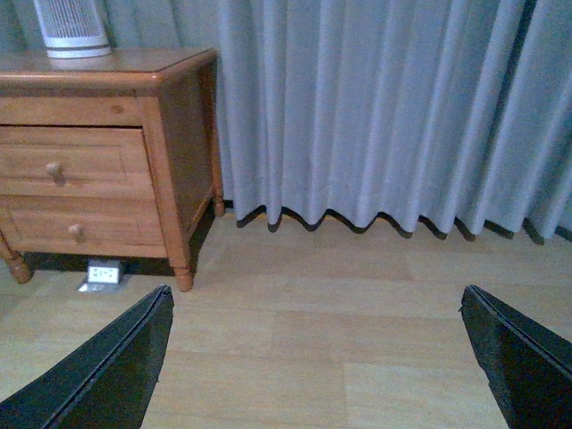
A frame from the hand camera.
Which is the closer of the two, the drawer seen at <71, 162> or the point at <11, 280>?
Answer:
Looks like the drawer seen at <71, 162>.
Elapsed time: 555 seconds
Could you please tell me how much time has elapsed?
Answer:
The elapsed time is 555 seconds.
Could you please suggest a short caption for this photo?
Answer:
A wooden dresser beside long curtains, seen from a gripper's camera.
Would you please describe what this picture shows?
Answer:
The picture shows a room with a pale floor, a wooden chest of drawers on the left with a white object on top, and long blue-grey curtains along the back, with two dark gripper fingers in the lower corners.
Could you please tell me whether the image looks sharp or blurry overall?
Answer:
The image looks a little soft, but the main shapes are clear.
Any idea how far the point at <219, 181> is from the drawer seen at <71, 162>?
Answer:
Looks like 45.8 cm.
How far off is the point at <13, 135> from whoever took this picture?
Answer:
Looks like 65.1 cm.
